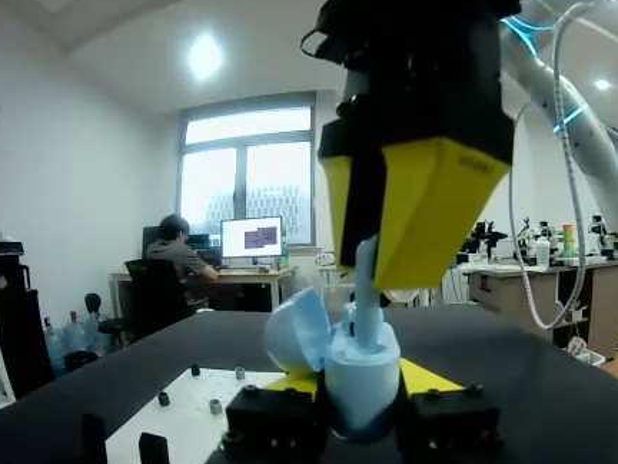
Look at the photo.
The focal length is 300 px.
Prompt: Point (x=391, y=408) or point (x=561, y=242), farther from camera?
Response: Farther: point (x=561, y=242)

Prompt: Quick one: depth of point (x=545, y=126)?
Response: 2412 mm from the camera.

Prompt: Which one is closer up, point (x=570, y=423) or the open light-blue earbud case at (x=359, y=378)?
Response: Should be the open light-blue earbud case at (x=359, y=378).

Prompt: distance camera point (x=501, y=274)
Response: The camera is 1214 mm from point (x=501, y=274).

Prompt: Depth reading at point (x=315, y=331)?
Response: 94 mm, roughly.

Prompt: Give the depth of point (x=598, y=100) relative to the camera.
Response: 1909 mm from the camera.

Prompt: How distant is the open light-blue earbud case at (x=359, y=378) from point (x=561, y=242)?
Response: My estimate is 2329 mm.

